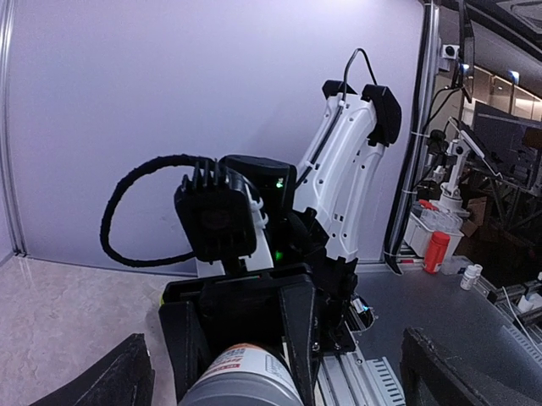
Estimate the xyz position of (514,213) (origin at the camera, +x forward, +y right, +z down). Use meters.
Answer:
(2.698, 2.832, 0.118)

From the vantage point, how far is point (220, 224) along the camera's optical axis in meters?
0.147

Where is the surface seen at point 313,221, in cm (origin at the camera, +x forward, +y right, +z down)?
(31.2, 4.4, 1.9)

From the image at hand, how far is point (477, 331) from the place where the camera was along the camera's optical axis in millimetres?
493

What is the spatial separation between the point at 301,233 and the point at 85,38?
62.3 centimetres

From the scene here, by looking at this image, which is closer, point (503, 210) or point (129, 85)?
point (129, 85)

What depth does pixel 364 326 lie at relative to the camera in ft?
1.698

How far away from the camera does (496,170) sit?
21.45 inches

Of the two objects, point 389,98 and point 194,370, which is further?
point 389,98

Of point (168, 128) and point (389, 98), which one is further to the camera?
point (168, 128)

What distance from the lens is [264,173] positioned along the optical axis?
0.247m

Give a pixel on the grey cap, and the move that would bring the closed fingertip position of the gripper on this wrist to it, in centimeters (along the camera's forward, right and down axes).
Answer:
[242, 383], offset (-0.8, -1.1, 0.8)

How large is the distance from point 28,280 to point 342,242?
25.77 inches

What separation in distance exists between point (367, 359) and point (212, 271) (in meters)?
0.384

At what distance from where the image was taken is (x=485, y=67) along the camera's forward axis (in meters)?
3.581

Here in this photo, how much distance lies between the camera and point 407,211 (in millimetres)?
707

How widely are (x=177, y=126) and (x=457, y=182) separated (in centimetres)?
118.2

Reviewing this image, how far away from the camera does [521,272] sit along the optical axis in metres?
1.974
